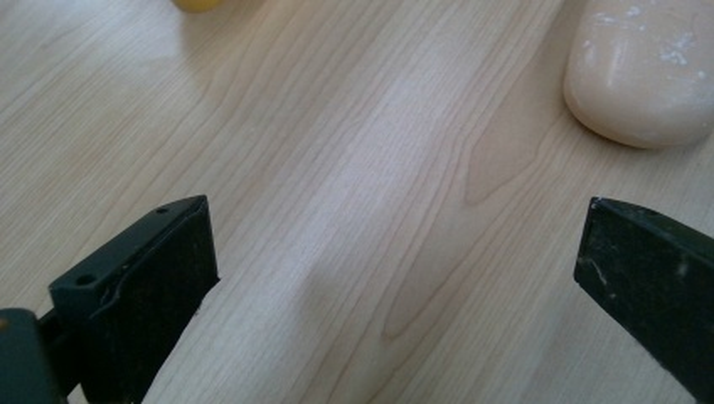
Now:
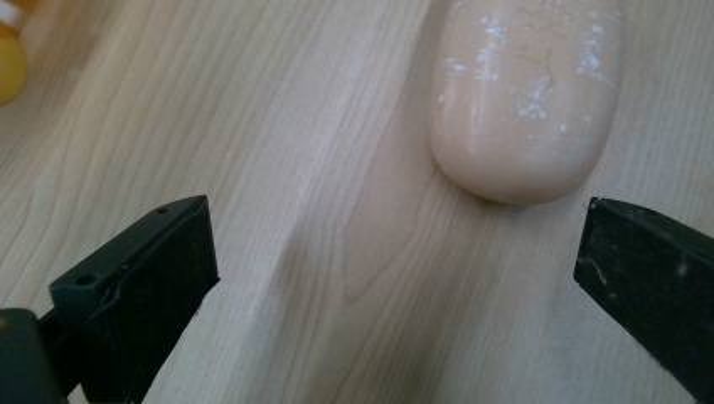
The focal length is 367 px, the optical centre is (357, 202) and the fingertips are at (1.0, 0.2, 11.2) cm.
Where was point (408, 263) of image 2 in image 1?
[526, 183]
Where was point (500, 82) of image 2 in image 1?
[646, 32]
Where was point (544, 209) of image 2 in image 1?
[664, 155]
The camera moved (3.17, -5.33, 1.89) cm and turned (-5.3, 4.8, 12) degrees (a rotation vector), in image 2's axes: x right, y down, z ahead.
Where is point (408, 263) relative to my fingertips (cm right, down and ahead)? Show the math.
Same point in image 1: (526, 183)
Lens distortion: small
Corrected for the turn = (526, 183) rotated by (5.3, -4.8, -12) degrees = (481, 119)
Shift in y = 119 - 263 = -144 px
Pixels from centre = 119 - 202 = -83 px
Depth = (focal length * move down - pixels from centre * move ahead) / shift = (367 * (-5.33) - (-83) * 1.89) / (-144) = (-1956.11 - (-156.87)) / (-144) = -1799.24 / (-144) = 12.5 cm
Right of the camera = (x - centre x) * depth / focal length = (408 - 357) * 12.5 / 367 = 1.7 cm
Down from the camera = (y - centre y) * depth / focal length = (263 - 202) * 12.5 / 367 = 2.1 cm
From the fingertips = (right, down, depth) - fingertips = (1.7, 2.1, 12.5) - (1.0, 0.2, 11.2) = (0.7, 1.9, 1.3) cm
Between the fingers? no
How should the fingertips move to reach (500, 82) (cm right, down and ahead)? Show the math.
Same point in image 1: (646, 32)
Lens distortion: small
Corrected for the turn = (646, 32) rotated by (5.3, -4.8, -12) degrees = (569, -54)
Shift in y = -54 - 82 = -136 px
Pixels from centre = -54 - 202 = -256 px
Depth = (focal length * move down - pixels from centre * move ahead) / shift = (367 * (-5.33) - (-256) * 1.89) / (-136) = (-1956.11 - (-483.84)) / (-136) = -1472.27 / (-136) = 10.8 cm
Right of the camera = (x - centre x) * depth / focal length = (500 - 357) * 10.8 / 367 = 4.2 cm
Down from the camera = (y - centre y) * depth / focal length = (82 - 202) * 10.8 / 367 = -3.5 cm
From the fingertips = (right, down, depth) - fingertips = (4.2, -3.5, 10.8) - (1.0, 0.2, 11.2) = (3.2, -3.7, -0.4) cm
Between the fingers? no
